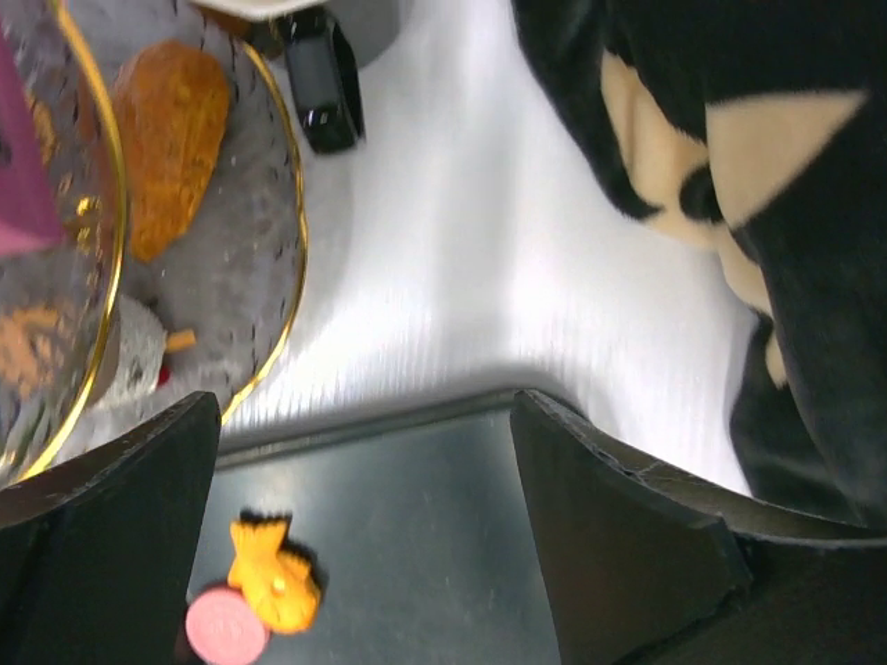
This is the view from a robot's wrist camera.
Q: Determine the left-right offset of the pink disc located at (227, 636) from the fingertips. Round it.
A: Approximately 7 cm to the left.
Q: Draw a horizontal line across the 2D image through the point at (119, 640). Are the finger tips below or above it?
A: In the 2D image, the finger tips are above the point at (119, 640).
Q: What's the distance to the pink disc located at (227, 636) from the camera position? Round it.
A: Maybe 31 cm.
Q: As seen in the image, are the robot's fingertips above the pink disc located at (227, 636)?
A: Yes.
